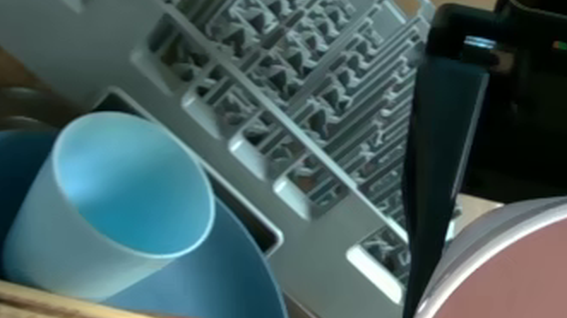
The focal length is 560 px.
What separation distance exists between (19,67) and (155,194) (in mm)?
143

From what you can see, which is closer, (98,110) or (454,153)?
(454,153)

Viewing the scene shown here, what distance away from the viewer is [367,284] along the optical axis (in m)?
0.39

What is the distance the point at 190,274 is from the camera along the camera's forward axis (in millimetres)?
349

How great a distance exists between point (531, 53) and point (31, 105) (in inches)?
11.40

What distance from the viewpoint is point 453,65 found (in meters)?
0.17

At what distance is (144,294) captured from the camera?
33.4cm

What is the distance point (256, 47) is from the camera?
0.55 metres

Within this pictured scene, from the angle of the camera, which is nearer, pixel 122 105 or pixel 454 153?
pixel 454 153

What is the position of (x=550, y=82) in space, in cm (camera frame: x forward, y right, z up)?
(15.9, 8.1, 2.3)

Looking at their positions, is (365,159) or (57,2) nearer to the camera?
(57,2)

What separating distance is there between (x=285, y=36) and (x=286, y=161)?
23.6 cm

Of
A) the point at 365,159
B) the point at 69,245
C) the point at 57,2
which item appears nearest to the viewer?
the point at 69,245

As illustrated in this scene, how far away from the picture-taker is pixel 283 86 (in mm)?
540

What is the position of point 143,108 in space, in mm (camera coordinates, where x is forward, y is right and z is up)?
(375, -86, 31)

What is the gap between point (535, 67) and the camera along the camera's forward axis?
162mm

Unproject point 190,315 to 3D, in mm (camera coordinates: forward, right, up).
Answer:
(343, -54, -94)

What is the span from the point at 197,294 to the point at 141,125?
116 mm

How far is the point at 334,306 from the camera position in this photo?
0.41 metres

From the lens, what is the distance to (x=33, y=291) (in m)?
0.27

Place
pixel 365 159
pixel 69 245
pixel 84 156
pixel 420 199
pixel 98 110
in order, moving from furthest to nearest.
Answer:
pixel 365 159
pixel 98 110
pixel 84 156
pixel 69 245
pixel 420 199

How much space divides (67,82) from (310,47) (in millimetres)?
311

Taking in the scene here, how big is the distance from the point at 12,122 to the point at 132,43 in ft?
0.26
